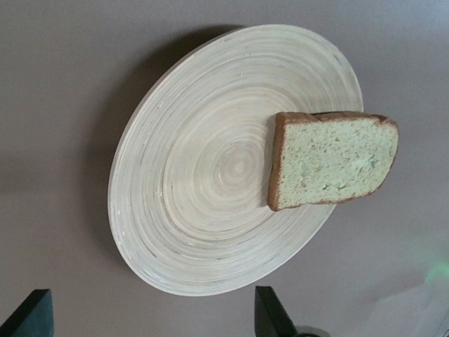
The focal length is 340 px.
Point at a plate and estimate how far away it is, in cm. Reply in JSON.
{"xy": [196, 231], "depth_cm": 38.8}
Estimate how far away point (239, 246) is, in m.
0.421
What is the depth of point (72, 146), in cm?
30.4
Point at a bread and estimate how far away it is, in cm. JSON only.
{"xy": [331, 157], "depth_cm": 38.0}
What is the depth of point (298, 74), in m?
0.340
